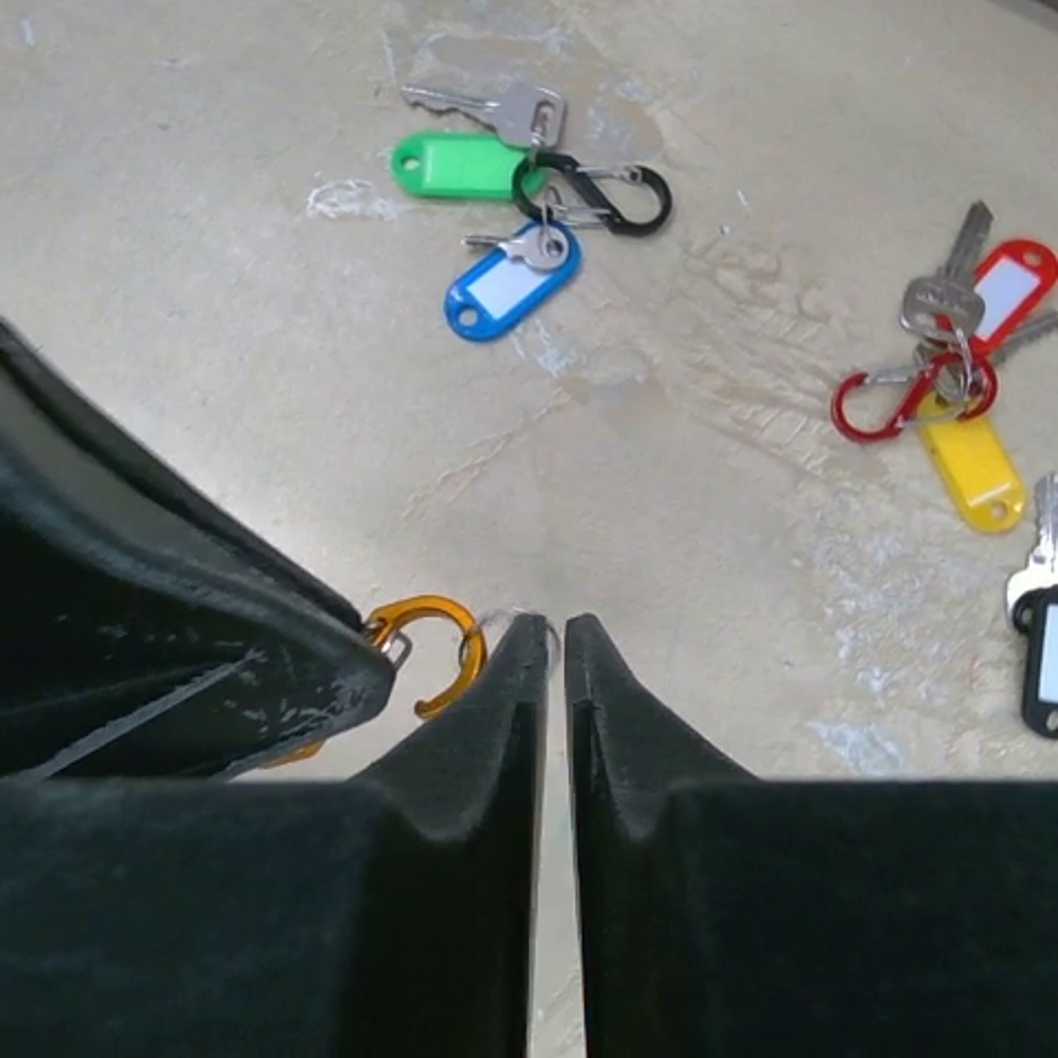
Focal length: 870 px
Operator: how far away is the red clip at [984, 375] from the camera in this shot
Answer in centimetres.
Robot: About 26.9 cm from the camera.
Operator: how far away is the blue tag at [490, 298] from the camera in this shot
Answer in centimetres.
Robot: About 27.0 cm from the camera.
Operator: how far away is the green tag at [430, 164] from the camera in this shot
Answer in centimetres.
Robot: About 27.3 cm from the camera.
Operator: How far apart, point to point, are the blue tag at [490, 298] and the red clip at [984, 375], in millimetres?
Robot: It comes to 156 mm.
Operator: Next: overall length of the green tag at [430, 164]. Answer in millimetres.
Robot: I'd say 39 mm.
